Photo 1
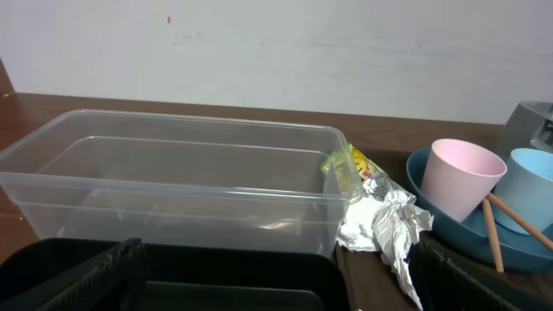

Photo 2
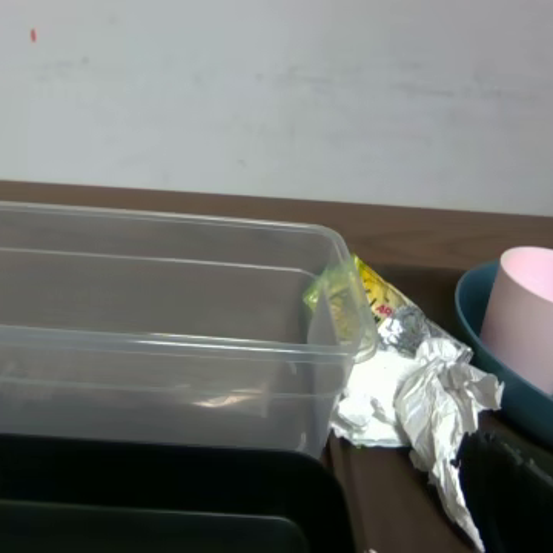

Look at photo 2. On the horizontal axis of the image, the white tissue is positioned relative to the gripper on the right.
